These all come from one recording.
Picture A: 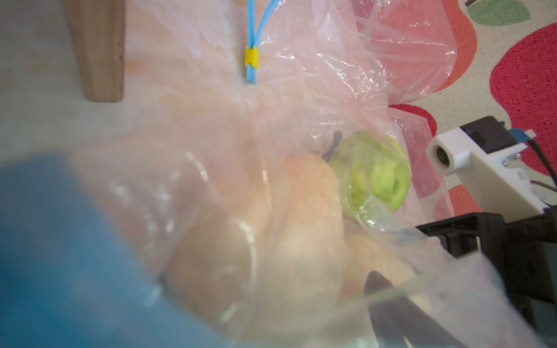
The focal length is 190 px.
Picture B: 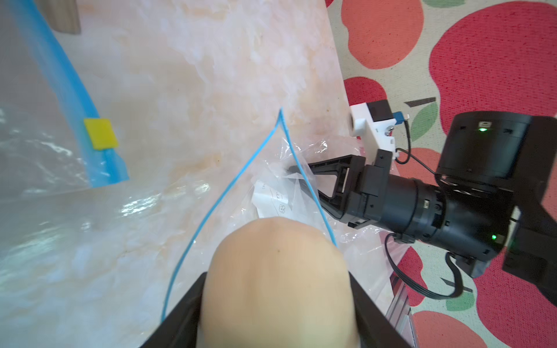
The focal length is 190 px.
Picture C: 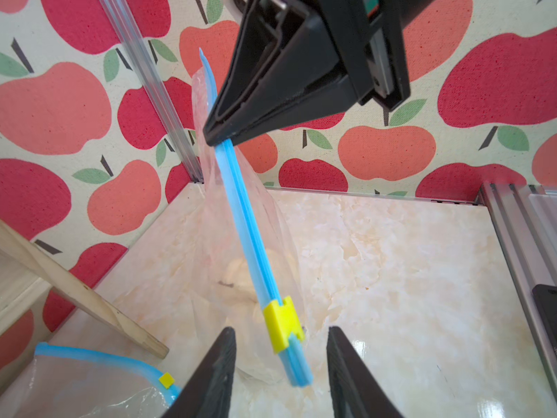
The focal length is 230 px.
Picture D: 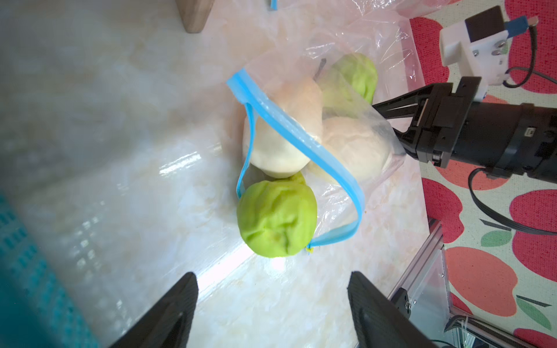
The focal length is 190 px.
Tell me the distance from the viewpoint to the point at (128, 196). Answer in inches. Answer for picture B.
5.8
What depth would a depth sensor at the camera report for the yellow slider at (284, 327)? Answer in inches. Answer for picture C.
3.5
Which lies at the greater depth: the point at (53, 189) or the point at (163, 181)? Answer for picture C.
point at (163, 181)
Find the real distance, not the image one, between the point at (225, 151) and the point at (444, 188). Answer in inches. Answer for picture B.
8.6
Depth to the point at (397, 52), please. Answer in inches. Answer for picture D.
14.1
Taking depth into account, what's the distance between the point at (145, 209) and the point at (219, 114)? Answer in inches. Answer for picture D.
4.0
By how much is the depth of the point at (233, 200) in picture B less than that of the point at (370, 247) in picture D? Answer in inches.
5.6
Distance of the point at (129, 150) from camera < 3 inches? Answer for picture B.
no
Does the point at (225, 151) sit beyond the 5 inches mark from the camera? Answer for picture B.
yes
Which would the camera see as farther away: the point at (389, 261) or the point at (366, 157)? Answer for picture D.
point at (389, 261)
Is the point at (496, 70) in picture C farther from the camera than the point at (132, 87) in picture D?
yes
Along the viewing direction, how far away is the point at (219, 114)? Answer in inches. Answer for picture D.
7.5
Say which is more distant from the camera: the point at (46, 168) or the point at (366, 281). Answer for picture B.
point at (366, 281)
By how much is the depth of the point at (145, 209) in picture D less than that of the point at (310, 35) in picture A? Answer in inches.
2.4
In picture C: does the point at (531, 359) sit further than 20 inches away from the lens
no
